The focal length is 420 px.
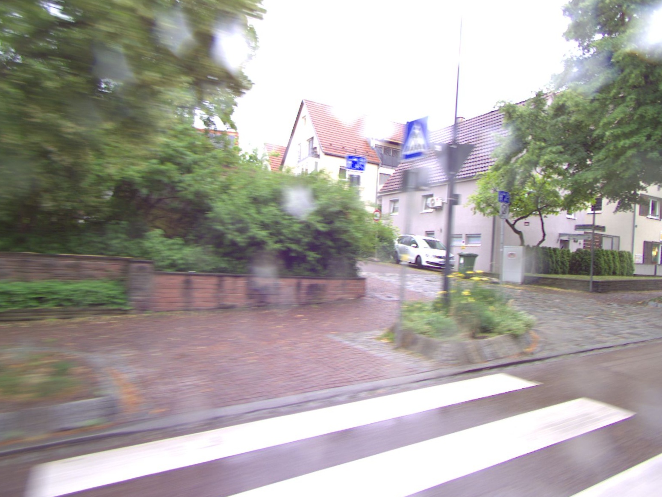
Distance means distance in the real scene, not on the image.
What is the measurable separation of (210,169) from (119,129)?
174 inches

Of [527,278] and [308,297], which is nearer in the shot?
[308,297]

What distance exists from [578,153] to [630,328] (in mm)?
8398

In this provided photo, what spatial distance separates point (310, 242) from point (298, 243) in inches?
26.7

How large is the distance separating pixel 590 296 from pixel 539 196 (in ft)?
26.3

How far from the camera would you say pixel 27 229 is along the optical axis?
8.50 metres

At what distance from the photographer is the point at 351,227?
10.1 m

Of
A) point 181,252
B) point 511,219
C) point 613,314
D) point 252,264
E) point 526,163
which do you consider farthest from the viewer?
point 511,219

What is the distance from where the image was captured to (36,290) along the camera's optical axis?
7.36 metres

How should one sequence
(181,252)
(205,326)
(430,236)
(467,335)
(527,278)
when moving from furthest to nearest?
(430,236), (527,278), (181,252), (205,326), (467,335)

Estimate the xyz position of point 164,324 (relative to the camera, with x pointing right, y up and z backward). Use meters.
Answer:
(-3.02, -1.32, -7.47)

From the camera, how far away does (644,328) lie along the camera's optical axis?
29.6 feet

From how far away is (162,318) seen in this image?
8.04 metres

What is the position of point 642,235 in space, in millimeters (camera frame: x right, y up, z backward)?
(20835, 801, -29249)

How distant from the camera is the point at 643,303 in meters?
12.7

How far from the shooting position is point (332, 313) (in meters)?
9.11

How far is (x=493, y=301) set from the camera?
8543 millimetres

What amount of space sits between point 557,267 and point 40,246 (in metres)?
22.3

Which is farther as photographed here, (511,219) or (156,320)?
(511,219)

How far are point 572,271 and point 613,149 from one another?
8.63 m

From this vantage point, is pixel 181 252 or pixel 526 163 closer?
pixel 181 252

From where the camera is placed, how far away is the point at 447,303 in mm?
8069

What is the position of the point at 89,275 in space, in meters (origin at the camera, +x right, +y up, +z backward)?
(-4.96, -0.52, -8.40)
